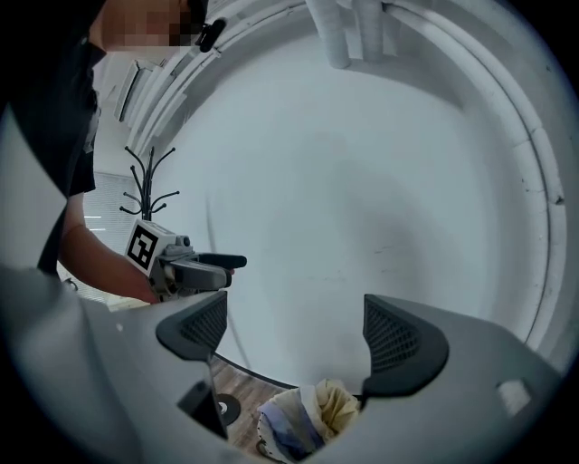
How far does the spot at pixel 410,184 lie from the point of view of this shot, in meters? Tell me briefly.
0.413 m.
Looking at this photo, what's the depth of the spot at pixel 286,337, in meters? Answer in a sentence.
That's 0.637 m.
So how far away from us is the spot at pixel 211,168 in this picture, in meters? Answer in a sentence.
I'd estimate 0.895 m.
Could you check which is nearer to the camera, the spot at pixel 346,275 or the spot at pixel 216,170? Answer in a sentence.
The spot at pixel 346,275 is the nearer one.
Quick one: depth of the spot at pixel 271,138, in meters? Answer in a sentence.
It's about 0.668 m away.
